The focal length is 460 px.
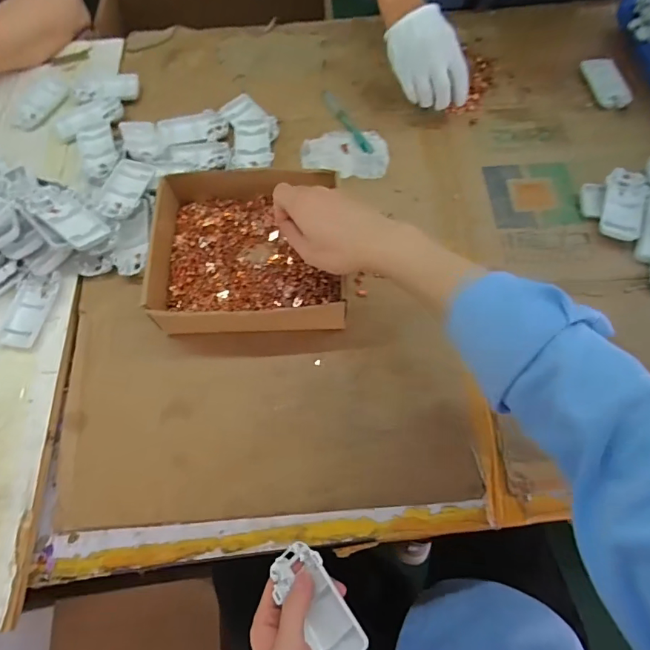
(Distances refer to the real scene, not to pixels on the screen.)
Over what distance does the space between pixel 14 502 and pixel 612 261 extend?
69.0 cm

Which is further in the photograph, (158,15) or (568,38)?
(158,15)

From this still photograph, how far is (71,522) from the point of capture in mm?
455

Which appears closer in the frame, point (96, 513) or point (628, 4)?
point (96, 513)

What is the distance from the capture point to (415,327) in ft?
1.68

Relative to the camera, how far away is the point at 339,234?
0.42m

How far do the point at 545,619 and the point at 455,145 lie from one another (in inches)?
22.84

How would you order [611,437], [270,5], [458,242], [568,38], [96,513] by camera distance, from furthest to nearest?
[270,5] > [568,38] > [458,242] > [96,513] > [611,437]

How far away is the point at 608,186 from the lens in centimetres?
55.4

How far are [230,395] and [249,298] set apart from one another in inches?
4.28

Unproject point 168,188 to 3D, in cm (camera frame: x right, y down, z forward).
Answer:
(-17.8, -15.5, 53.1)

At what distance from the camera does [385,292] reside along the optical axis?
53.9 centimetres

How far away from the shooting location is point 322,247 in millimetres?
424

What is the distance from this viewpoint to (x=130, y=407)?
0.50 m

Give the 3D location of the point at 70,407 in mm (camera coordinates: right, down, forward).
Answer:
(-276, 89, 499)

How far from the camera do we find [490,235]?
0.56 metres

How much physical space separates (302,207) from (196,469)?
287mm

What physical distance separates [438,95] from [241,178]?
271mm

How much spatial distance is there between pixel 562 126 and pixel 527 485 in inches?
18.98

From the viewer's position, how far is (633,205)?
0.54m

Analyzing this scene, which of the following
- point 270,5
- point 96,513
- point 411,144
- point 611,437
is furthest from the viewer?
point 270,5

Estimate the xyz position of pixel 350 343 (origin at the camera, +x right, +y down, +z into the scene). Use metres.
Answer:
(0.030, 0.021, 0.522)

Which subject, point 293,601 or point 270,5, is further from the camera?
point 270,5
